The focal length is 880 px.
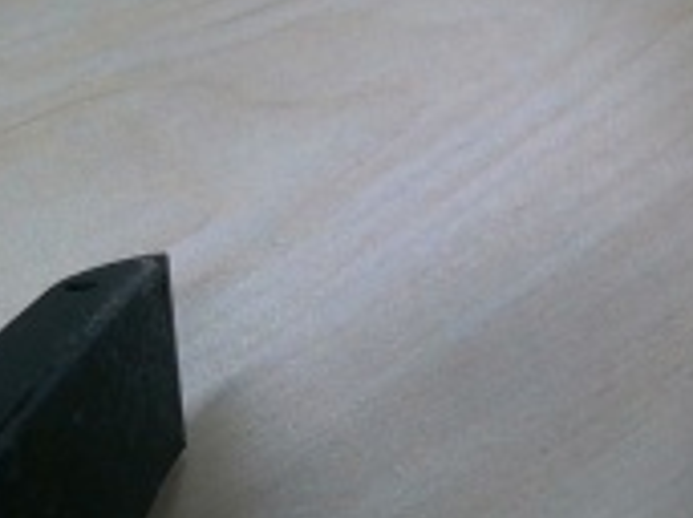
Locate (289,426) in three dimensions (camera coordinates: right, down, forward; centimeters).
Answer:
(-0.6, 2.0, 10.3)

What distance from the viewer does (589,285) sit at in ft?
0.354

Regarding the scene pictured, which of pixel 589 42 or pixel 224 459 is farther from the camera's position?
pixel 589 42

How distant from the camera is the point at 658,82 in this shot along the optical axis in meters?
0.122

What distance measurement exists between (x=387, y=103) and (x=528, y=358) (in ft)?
0.140

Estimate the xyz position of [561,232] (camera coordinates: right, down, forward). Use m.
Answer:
(0.028, -0.003, 0.112)

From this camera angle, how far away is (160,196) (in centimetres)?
12.1

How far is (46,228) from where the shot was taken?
0.120 m

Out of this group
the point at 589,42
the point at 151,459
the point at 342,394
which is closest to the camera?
the point at 151,459

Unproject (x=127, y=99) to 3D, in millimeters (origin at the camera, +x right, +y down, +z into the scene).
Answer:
(-31, -23, 129)

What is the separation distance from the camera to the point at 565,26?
128 millimetres

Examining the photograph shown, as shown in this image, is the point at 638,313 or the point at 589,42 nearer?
the point at 638,313

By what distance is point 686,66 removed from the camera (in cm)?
12.3

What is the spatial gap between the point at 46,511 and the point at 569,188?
0.076 metres

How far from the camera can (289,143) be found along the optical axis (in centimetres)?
12.3

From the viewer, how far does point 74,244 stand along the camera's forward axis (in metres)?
0.118

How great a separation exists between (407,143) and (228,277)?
0.030 meters

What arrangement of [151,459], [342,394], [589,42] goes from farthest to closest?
1. [589,42]
2. [342,394]
3. [151,459]

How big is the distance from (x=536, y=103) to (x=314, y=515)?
6.3cm

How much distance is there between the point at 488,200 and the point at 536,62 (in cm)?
2.5

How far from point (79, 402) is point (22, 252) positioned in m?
0.054

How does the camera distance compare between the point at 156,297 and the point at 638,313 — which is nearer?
the point at 156,297

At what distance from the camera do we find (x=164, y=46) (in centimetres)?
13.3
